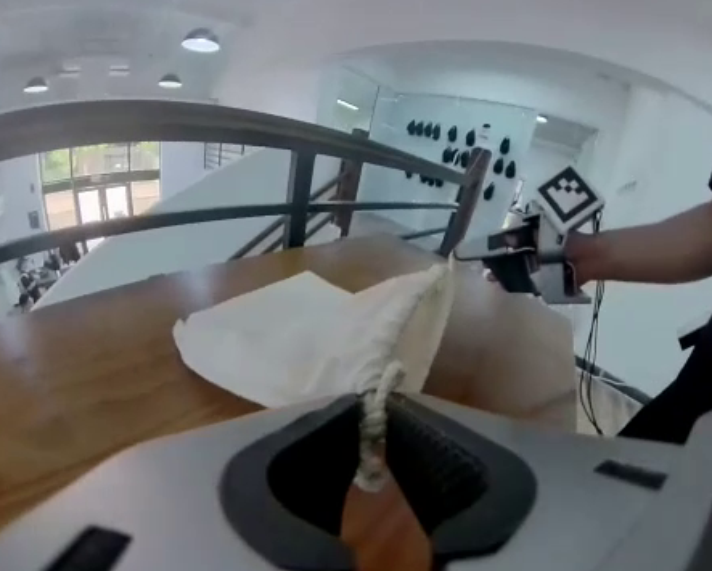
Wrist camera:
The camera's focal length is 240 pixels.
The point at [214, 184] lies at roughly 169 centimeters from the camera.
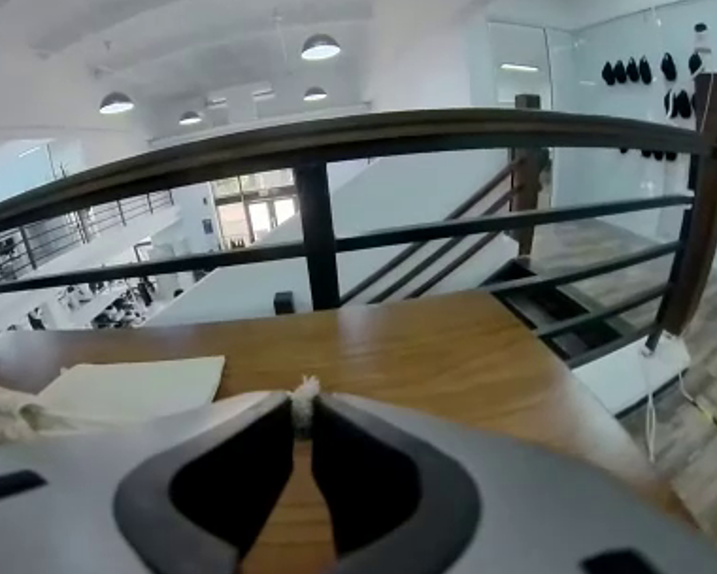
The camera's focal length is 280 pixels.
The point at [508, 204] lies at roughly 229 centimeters from the camera.
